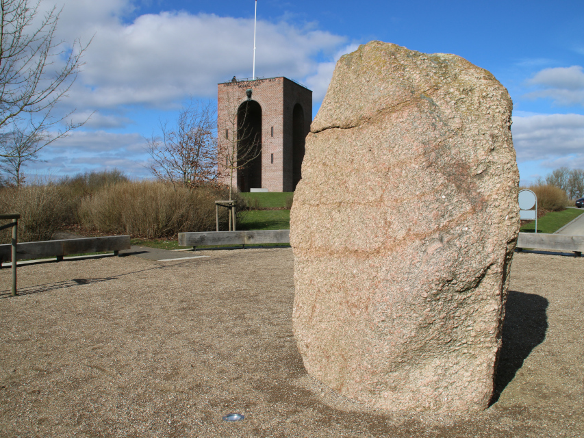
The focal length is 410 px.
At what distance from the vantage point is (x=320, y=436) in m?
2.32

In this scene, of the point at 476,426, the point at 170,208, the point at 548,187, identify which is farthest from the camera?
the point at 548,187

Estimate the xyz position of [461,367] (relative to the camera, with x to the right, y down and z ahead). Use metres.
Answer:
(1.03, 0.91, 2.45)

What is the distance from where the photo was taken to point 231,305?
5237mm

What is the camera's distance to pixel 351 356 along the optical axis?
266 centimetres

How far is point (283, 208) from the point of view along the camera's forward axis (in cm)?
2474

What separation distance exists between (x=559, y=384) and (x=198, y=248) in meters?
9.62

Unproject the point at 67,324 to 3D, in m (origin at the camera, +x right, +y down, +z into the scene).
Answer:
(-2.42, 1.13, 4.46)

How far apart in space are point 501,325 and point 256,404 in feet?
5.42

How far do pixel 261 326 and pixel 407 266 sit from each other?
2.39 metres

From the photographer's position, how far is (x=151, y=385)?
9.87ft

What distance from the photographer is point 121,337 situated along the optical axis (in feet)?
13.2

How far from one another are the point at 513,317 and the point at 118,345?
13.7 feet

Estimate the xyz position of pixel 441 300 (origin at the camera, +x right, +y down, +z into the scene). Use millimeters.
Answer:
(870, 476, 2336)

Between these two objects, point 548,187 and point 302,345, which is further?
point 548,187

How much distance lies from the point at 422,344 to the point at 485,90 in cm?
163

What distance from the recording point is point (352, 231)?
270cm

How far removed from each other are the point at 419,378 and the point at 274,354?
146 centimetres

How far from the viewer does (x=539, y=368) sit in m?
3.18

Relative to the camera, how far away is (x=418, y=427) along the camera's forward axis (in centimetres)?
237

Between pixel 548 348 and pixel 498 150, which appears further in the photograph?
pixel 548 348

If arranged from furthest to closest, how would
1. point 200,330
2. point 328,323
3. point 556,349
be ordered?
point 200,330, point 556,349, point 328,323

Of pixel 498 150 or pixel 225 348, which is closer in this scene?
pixel 498 150
